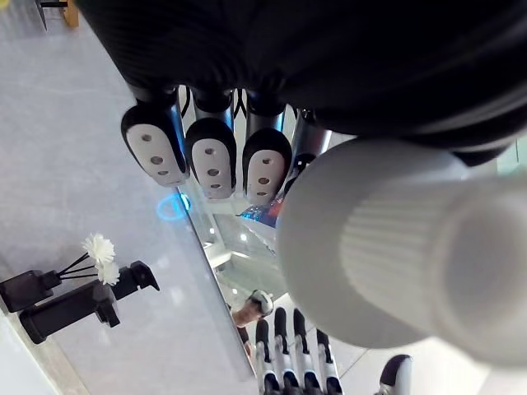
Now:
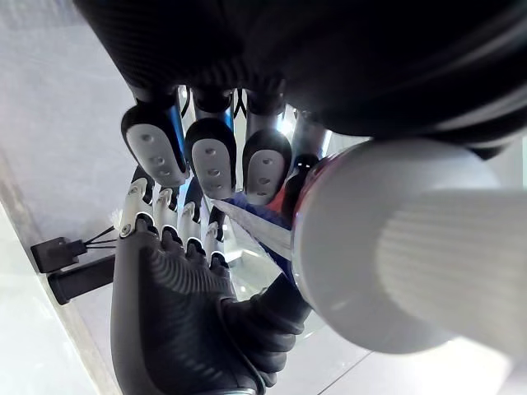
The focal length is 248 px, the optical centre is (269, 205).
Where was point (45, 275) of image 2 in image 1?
[16, 314]
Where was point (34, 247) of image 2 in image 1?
[1, 284]
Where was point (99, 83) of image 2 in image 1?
[65, 97]
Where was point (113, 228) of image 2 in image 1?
[87, 255]
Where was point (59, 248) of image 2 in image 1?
[30, 281]
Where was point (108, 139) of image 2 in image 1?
[78, 157]
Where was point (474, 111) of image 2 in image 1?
on the gripper
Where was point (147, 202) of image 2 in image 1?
moved
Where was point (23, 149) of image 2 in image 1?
out of view
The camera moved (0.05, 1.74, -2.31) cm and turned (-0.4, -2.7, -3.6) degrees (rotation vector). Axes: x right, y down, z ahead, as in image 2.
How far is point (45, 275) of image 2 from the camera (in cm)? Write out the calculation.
In image 1: (16, 314)
Lens distortion: small
Without the rotation = (16, 314) rotated by (0.4, 2.7, 3.6) degrees = (34, 292)
Parallax in y = 292 - 275 = 17 px
Pixels from centre = 292 - 205 = 87 px
Depth = (focal length * move down - pixels from centre * move ahead) / parallax = (248 * 1.74 - 87 * (-2.31)) / 17 = (431.52 - (-200.97)) / 17 = 632.49 / 17 = 37.2 cm
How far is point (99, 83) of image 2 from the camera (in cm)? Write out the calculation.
In image 1: (65, 97)
Lens distortion: small
Without the rotation = (65, 97) rotated by (0.4, 2.7, 3.6) degrees = (90, 87)
Parallax in x = 90 - 99 = -9 px, too small to triangulate
Estimated depth ~ 41.0 cm
